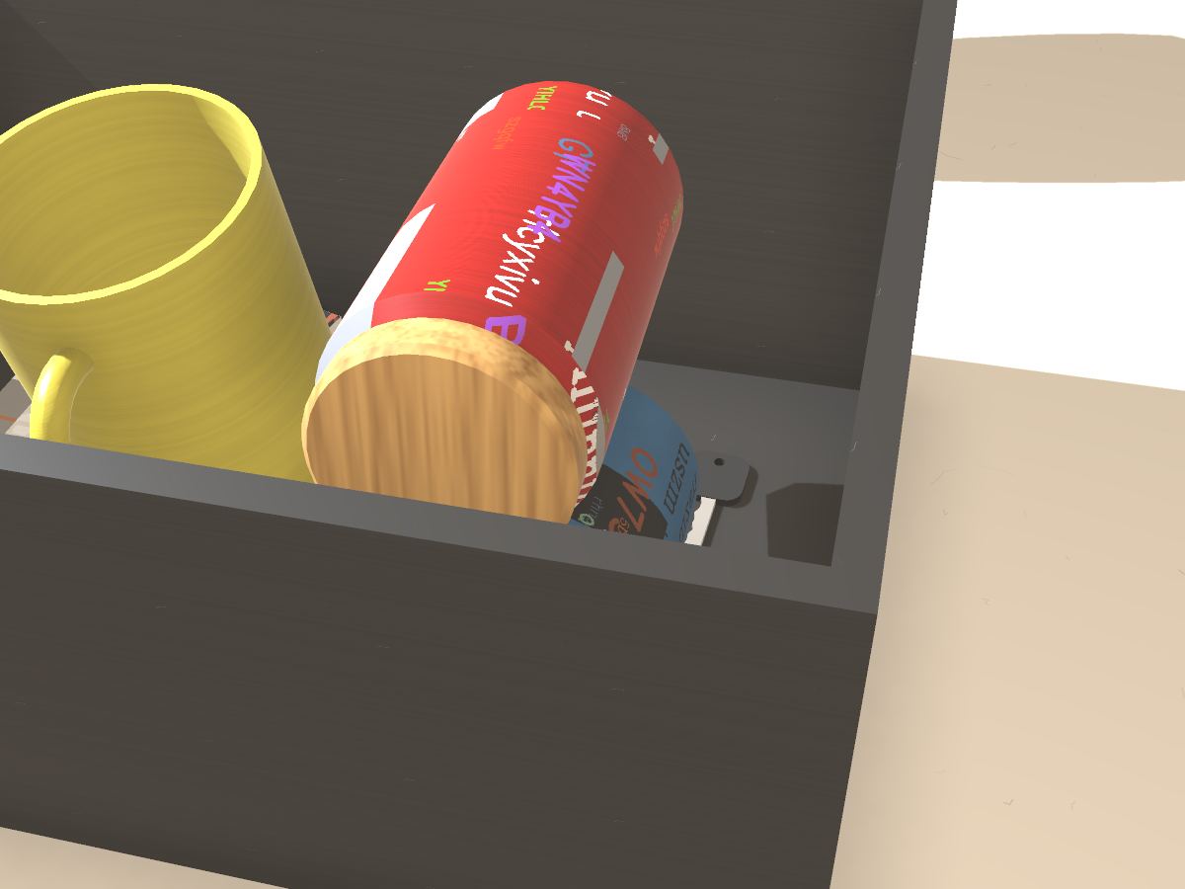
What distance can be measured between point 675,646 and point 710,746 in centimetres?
3.6

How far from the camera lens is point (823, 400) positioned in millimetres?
581

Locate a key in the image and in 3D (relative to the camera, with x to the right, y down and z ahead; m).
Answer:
(716, 488), at (0.045, 0.016, 0.544)

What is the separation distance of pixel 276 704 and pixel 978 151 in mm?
472

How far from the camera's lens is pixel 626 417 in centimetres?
45.9

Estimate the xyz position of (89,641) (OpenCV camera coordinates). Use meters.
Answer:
(-0.125, 0.049, 0.370)

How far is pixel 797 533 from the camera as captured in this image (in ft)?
1.744

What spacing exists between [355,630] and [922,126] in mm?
211

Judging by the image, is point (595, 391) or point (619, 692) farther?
point (595, 391)

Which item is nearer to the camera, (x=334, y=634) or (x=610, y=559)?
(x=610, y=559)

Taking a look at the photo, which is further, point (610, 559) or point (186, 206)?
point (186, 206)

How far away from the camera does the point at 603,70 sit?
0.511 metres

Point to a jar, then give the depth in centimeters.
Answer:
[504,312], 35.6 centimeters

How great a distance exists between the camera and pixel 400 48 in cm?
52.4

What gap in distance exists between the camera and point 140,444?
16.72 inches

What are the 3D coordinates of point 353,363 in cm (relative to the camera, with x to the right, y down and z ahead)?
(-5.7, -1.9, 35.1)

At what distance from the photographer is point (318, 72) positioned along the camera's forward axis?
0.540m

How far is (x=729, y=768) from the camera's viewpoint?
34.3cm
